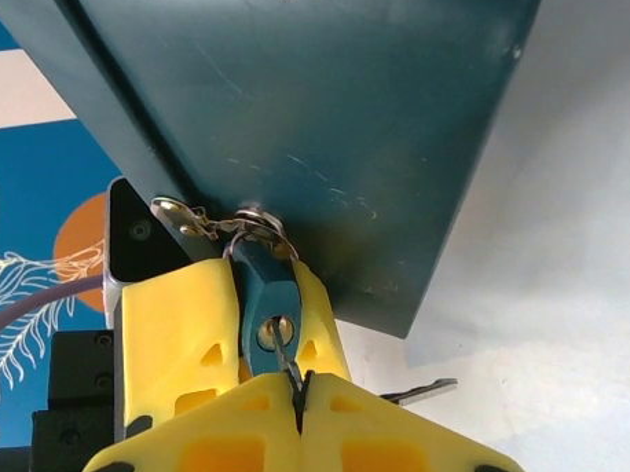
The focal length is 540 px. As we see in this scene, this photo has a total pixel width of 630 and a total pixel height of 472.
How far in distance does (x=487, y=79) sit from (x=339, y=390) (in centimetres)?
5.1

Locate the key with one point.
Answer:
(293,374)

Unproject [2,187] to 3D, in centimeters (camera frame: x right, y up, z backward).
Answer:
(-40.9, 6.3, -68.3)

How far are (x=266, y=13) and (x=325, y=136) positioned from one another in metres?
0.026

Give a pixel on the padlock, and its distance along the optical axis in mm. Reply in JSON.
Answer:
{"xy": [268, 295], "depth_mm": 112}

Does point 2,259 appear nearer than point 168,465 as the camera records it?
No

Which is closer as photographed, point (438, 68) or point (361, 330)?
point (438, 68)

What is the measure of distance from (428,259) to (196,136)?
5.8 centimetres

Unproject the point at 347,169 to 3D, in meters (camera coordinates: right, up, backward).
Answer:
(0.005, 0.011, -0.093)

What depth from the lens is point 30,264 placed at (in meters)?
0.681

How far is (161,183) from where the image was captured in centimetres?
11.6

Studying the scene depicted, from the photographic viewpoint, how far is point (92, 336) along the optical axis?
179 mm

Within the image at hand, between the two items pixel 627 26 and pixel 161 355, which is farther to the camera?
pixel 627 26

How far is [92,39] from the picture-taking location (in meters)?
0.074

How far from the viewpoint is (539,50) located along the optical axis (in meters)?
0.192

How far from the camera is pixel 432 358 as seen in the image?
33.9 centimetres

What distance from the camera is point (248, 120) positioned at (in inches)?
3.38

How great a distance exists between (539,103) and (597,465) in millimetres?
134

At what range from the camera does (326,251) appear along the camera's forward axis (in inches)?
5.26
